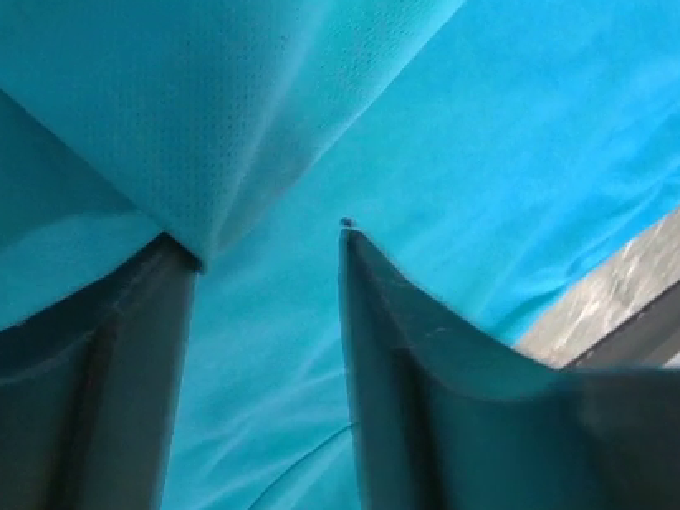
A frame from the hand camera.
1. how far till the fingertips are even with the teal cloth at <483, 10>
(Unit: centimeters) No need to be exact.
8 centimetres.
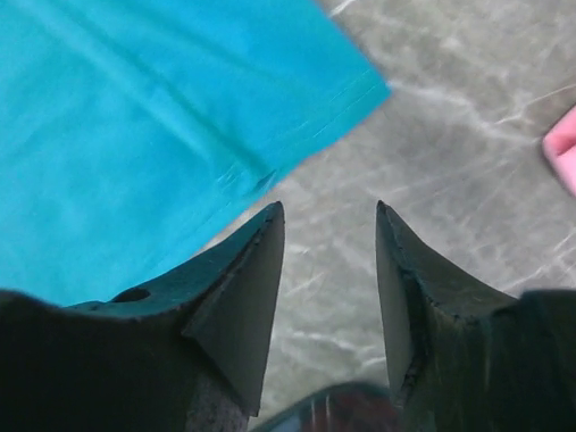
2. how far till the fingertips are even with the teal cloth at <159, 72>
(Unit: centimeters) No need to be exact.
8 centimetres.
